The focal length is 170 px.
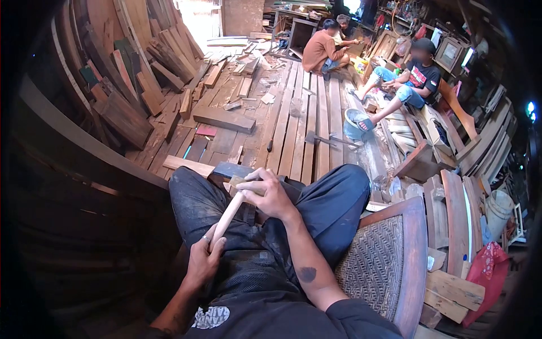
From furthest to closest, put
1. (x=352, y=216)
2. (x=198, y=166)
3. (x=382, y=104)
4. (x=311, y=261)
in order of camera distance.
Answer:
(x=382, y=104) > (x=198, y=166) > (x=352, y=216) > (x=311, y=261)

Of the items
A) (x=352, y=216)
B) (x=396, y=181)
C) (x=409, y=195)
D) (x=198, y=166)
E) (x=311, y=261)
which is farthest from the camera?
(x=396, y=181)

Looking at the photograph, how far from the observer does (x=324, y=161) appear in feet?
4.168

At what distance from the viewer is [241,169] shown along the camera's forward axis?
1.783 ft

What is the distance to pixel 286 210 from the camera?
1.293 feet

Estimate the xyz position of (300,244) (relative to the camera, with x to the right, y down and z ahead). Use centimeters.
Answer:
(5.9, 17.8, 37.7)

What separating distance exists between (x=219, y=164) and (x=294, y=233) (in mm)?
328

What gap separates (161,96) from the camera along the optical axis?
1515mm

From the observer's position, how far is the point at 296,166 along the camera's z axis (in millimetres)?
1170

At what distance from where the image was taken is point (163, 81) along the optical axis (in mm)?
1860

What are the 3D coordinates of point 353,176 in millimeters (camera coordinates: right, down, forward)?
(209, 22, 432)

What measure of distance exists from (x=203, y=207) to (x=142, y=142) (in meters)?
1.287

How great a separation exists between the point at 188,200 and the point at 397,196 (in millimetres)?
1364

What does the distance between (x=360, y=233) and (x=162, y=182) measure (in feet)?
2.237

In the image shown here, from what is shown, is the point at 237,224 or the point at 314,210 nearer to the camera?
the point at 314,210

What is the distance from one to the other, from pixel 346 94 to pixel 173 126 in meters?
2.116

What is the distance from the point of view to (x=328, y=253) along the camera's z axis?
1.320ft

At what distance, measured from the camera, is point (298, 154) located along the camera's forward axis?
4.040 feet

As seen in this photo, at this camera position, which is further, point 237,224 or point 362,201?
point 237,224

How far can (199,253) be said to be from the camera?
0.317 m

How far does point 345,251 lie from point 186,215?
19.52 inches

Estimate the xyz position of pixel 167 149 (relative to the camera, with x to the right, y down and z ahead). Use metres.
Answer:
(-0.926, -0.157, 1.285)

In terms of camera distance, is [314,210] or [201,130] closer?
[314,210]
